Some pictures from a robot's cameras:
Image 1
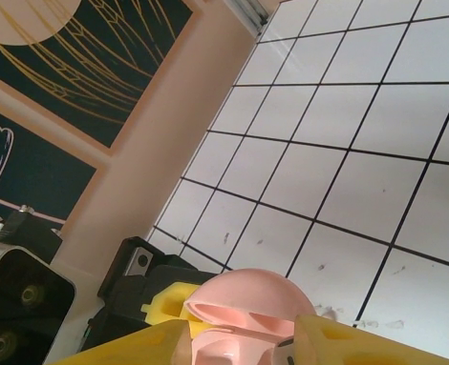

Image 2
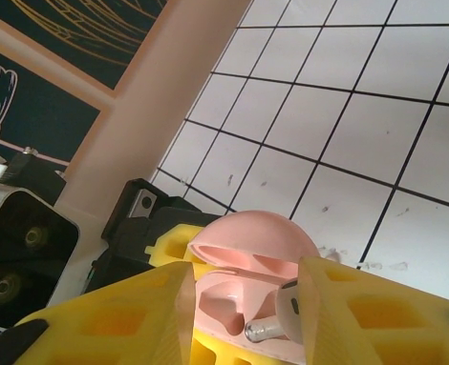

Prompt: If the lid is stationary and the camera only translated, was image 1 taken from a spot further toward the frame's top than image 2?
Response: yes

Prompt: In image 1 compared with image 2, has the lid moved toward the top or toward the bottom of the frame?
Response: toward the bottom

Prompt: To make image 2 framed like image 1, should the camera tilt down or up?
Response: up

